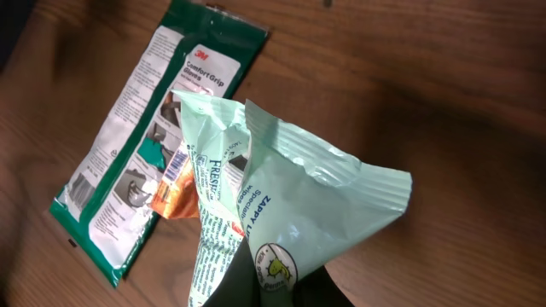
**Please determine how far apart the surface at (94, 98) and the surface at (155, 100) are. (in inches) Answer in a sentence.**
The segment joining the surface at (94, 98) and the surface at (155, 100) has a length of 4.7 inches.

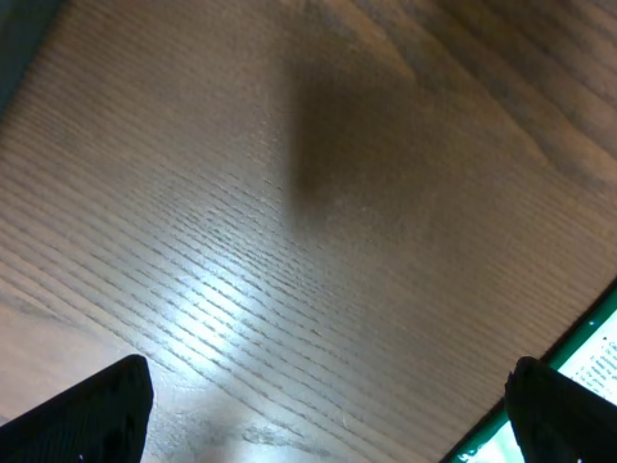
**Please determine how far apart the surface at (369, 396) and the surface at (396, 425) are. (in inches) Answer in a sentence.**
The segment joining the surface at (369, 396) and the surface at (396, 425) has a length of 0.8 inches.

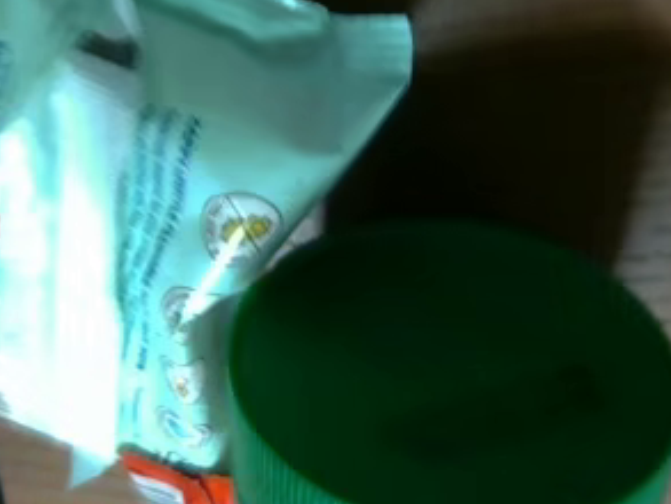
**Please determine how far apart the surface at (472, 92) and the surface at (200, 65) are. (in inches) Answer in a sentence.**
The segment joining the surface at (472, 92) and the surface at (200, 65) has a length of 1.9 inches.

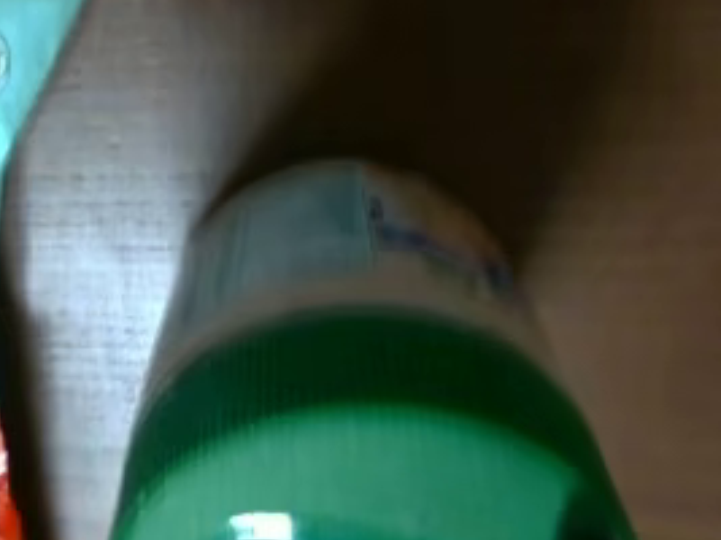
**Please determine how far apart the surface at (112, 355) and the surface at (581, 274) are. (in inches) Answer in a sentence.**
The segment joining the surface at (112, 355) and the surface at (581, 274) has a length of 3.8 inches.

